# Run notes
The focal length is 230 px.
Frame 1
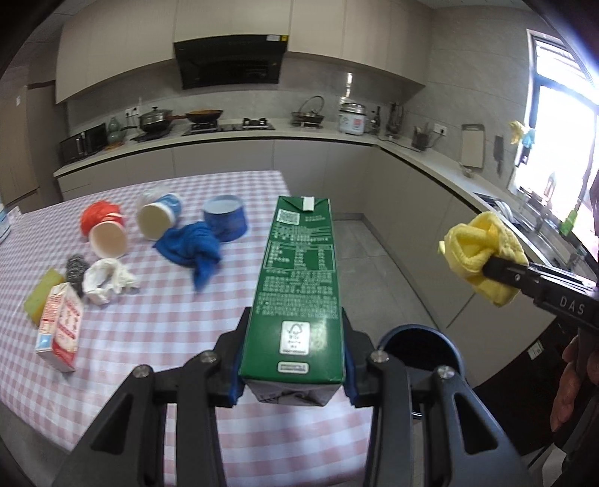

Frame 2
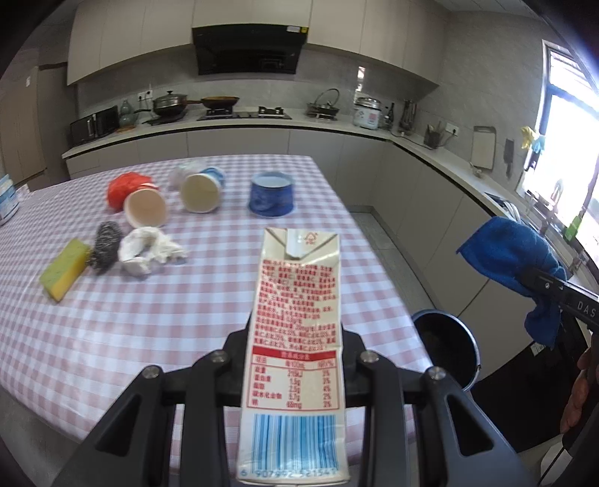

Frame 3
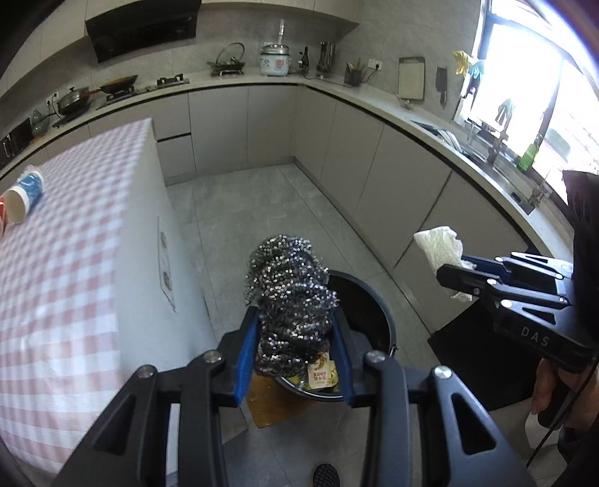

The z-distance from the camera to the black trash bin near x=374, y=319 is 16 inches.
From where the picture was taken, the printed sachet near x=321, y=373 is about 18 inches away.
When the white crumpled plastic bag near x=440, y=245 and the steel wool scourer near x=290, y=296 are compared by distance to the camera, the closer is the steel wool scourer.
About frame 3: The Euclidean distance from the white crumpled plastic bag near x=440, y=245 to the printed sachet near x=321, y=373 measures 16 inches.
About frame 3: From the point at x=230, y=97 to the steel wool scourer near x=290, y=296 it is 67 inches.
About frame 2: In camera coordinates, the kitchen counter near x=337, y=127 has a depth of 61 inches.
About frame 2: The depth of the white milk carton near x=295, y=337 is 3 inches.
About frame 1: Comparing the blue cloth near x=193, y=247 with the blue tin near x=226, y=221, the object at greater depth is the blue tin.
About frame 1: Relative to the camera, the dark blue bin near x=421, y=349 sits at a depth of 20 inches.
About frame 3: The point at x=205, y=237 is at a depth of 53 inches.
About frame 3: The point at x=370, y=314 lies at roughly 16 inches from the camera.
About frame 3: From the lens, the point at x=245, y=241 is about 53 inches away.
